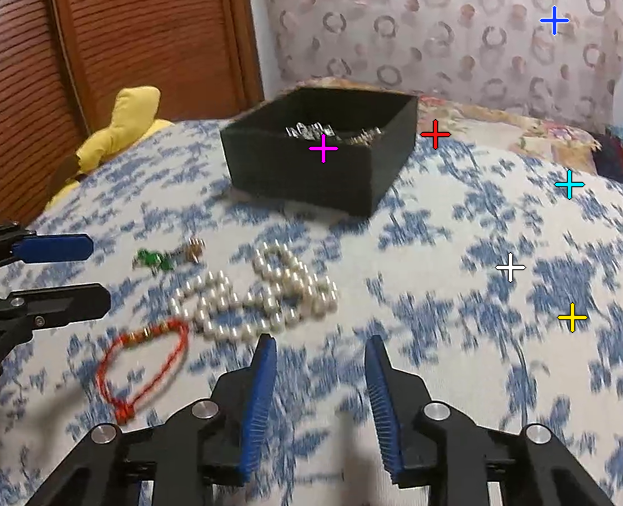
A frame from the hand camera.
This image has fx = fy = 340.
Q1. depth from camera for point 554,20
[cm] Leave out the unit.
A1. 118.0

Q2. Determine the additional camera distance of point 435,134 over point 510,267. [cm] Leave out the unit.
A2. 83.1

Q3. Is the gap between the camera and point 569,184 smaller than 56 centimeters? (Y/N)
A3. Y

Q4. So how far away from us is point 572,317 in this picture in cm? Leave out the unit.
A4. 15.3

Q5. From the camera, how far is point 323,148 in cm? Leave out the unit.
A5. 21.8

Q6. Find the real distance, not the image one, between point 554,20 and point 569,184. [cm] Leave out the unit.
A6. 188.1

